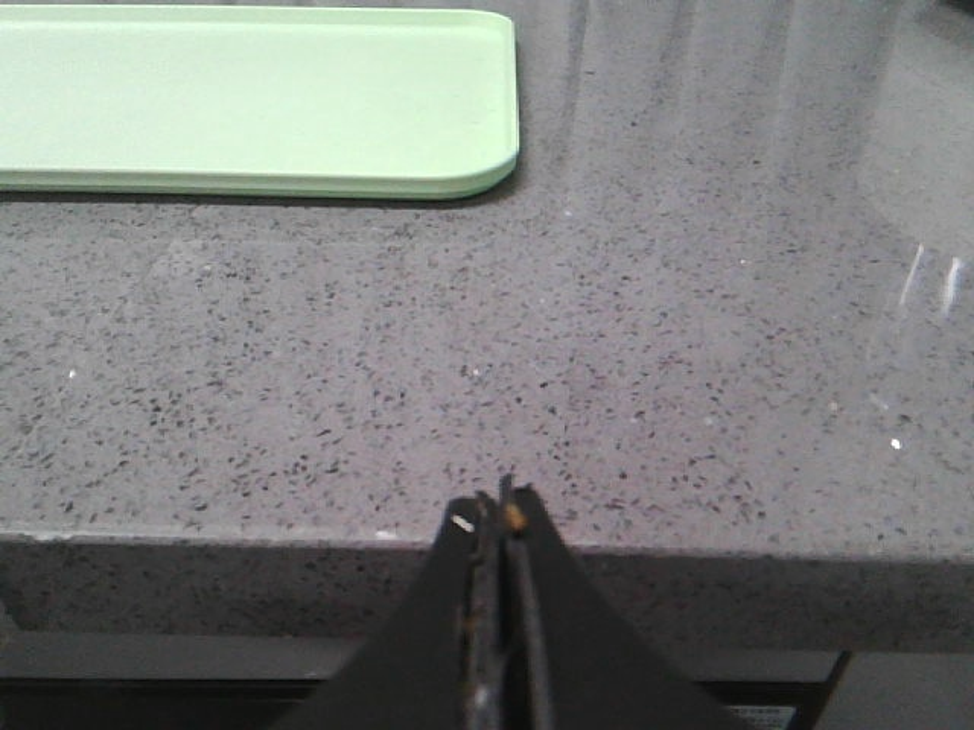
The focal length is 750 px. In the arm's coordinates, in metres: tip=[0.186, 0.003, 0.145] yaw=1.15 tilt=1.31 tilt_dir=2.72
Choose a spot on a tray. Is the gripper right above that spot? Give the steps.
Tray: pixel (346, 102)
Going straight down, the gripper lands at: (507, 702)
Error right in the image ≈ -0.075 m
Error up in the image ≈ 0.319 m
Image right, in the arm's axes = (cos(yaw), sin(yaw)) = (cos(1.15), sin(1.15)) = (0.408, 0.913)
Image up, in the arm's axes = (-sin(yaw), cos(yaw)) = (-0.913, 0.408)
Move = error right × image right + error up × image up = -0.075 × (0.408, 0.913) + 0.319 × (-0.913, 0.408) = (-0.322, 0.062) m
Target = tip + move = (0.186, 0.003) + (-0.322, 0.062) = (-0.136, 0.065) m
Distance to move = √((-0.322)² + 0.062²) = 0.328 m
Lined up (within 0.02 m)? 0.328 ≥ 0.02, so no
